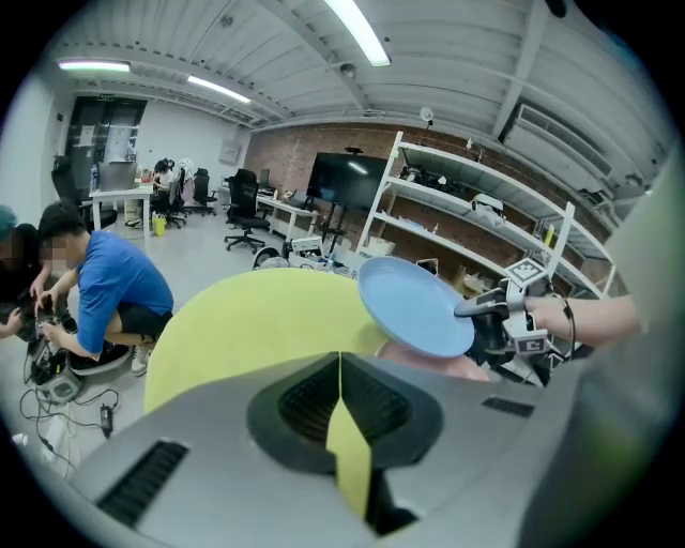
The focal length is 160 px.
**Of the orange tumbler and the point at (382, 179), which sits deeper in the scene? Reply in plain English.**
I can't spot any orange tumbler.

